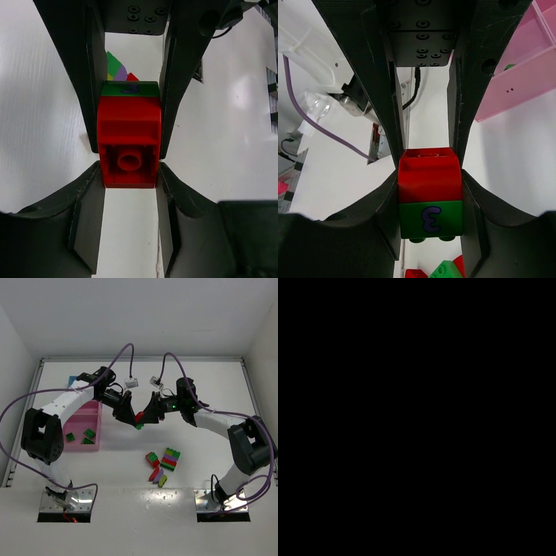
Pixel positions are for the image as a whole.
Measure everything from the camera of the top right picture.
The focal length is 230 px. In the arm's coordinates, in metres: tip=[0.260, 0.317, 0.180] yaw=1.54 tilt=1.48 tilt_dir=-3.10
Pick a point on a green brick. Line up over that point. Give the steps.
Green brick: pixel (431, 217)
Spot straight below the gripper: (430, 174)
Gap right in the image ~ 0.013 m
Gap up in the image ~ -0.034 m
Image right, in the arm's axes = (cos(yaw), sin(yaw)) = (cos(1.54), sin(1.54)) = (0.031, 1.000)
Image up, in the arm's axes = (-sin(yaw), cos(yaw)) = (-1.000, 0.031)
Move = gap right * image right + gap up * image up = 0.013 * (0.031, 1.000) + (-0.034) * (-1.000, 0.031) = (0.034, 0.012) m
Target = tip + move = (0.260, 0.317) + (0.034, 0.012) = (0.294, 0.329) m
Length of the move = sqrt(0.034**2 + 0.012**2) = 0.036 m
Lined up already (within 0.02 m)? 0.036 >= 0.02, so no
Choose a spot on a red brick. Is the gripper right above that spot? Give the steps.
Red brick: pixel (430, 177)
Spot straight below the gripper: (430, 174)
Gap right in the image ~ 0.020 m
Gap up in the image ~ -0.016 m
Image right, in the arm's axes = (cos(yaw), sin(yaw)) = (cos(1.54), sin(1.54)) = (0.031, 1.000)
Image up, in the arm's axes = (-sin(yaw), cos(yaw)) = (-1.000, 0.031)
Move = gap right * image right + gap up * image up = 0.020 * (0.031, 1.000) + (-0.016) * (-1.000, 0.031) = (0.017, 0.020) m
Target = tip + move = (0.260, 0.317) + (0.017, 0.020) = (0.277, 0.337) m
Length of the move = sqrt(0.017**2 + 0.020**2) = 0.026 m
Lined up (within 0.02 m)? 0.026 >= 0.02, so no
